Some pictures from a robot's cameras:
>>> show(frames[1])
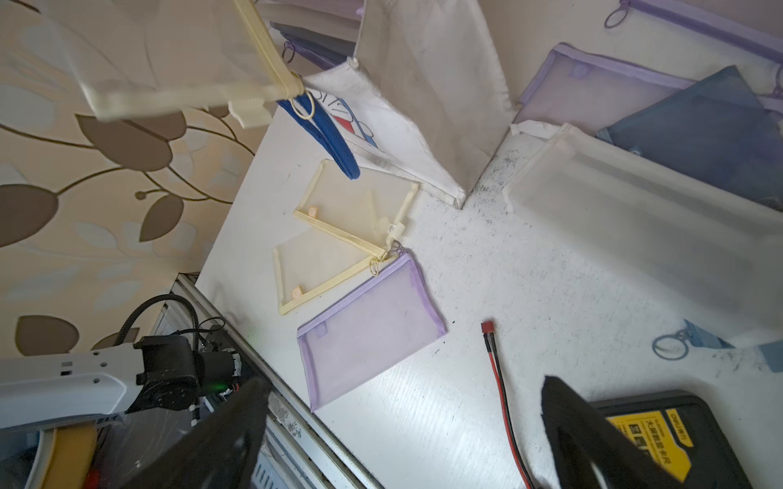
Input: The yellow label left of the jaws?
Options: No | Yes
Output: No
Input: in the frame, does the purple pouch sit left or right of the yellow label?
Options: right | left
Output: left
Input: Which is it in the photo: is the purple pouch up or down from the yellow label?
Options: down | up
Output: up
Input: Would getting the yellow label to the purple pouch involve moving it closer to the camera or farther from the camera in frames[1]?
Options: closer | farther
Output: farther
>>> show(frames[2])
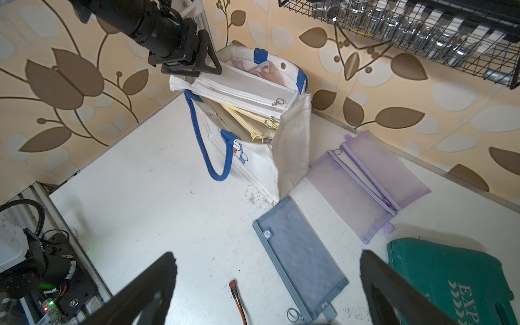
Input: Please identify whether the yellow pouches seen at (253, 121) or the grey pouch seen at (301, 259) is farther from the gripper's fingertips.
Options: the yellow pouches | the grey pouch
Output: the grey pouch
